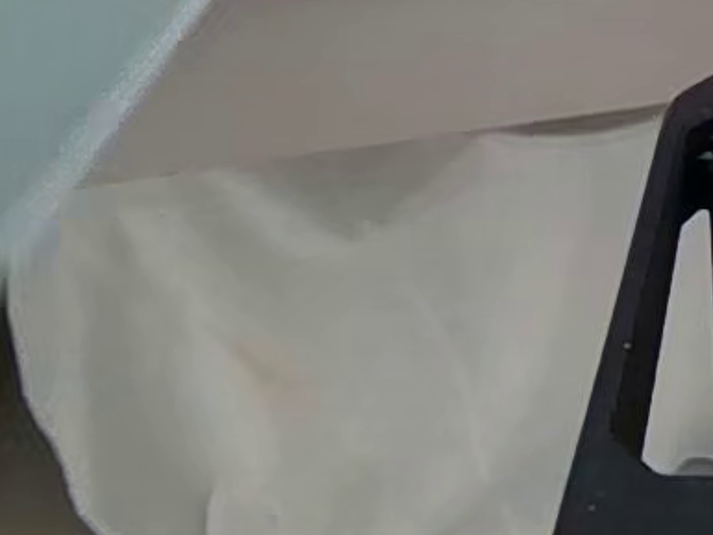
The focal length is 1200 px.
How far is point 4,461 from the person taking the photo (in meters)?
0.99

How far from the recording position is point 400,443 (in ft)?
2.57

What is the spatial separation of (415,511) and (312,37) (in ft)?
1.27

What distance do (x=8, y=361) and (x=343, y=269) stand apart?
44.3 centimetres

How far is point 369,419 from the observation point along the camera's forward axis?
77.8cm

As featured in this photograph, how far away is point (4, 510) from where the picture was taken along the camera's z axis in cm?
96.3

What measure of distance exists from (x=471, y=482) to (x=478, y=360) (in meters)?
0.09

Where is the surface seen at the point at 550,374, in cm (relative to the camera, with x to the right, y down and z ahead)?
(11.9, 6.6, 73.2)

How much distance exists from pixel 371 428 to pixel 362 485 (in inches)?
1.72

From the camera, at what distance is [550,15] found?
49.2 cm

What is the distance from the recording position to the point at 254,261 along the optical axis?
2.396 feet

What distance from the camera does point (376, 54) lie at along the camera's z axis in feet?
1.69

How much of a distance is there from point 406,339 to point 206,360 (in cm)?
12.1

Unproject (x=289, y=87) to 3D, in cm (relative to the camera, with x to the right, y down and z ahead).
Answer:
(-2.6, -7.7, 53.0)

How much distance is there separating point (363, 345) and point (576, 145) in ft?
0.62

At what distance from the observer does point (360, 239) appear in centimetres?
71.5

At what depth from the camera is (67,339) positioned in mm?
767

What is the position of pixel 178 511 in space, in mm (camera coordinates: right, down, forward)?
(-108, 158, 847)
